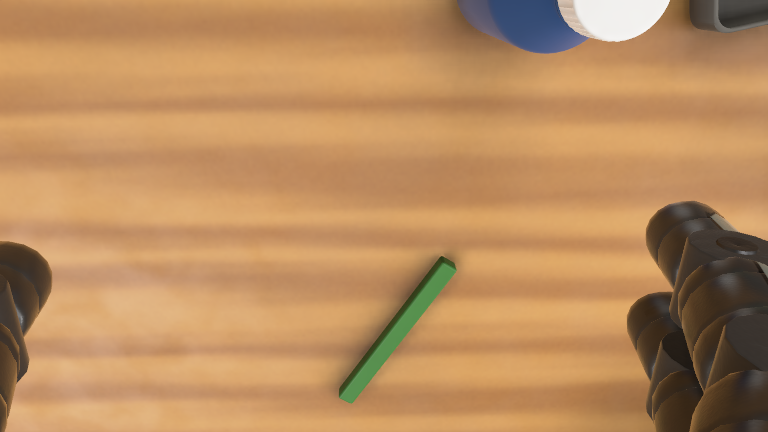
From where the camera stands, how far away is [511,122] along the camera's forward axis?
361mm

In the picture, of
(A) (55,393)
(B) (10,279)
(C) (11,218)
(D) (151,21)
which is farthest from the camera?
(A) (55,393)

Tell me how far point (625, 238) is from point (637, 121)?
85mm

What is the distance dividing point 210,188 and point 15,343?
0.922 feet

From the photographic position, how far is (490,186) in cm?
37.7

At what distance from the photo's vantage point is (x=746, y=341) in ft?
0.235

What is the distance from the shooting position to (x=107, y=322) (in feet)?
1.346

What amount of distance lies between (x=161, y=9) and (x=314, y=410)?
1.024ft

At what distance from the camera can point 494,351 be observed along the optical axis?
0.430m

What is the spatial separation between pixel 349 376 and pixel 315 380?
28 millimetres

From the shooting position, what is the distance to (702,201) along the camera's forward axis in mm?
386

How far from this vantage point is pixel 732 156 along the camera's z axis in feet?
1.227

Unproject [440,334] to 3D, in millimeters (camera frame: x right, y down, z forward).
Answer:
(43, 90, 423)

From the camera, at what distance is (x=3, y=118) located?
0.350 m

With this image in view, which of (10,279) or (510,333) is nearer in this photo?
(10,279)

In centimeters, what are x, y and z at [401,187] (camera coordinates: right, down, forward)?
(1.2, -1.9, 37.6)

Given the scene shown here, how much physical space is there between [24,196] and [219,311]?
15.0cm

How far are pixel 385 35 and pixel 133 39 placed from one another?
0.151 meters

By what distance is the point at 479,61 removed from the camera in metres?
0.345

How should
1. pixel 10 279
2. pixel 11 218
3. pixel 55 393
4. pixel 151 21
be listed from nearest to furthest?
pixel 10 279 < pixel 151 21 < pixel 11 218 < pixel 55 393

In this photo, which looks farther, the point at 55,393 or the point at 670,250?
the point at 55,393

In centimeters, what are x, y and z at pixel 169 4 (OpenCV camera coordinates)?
(-12.6, -12.4, 32.7)

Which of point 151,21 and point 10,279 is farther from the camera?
point 151,21
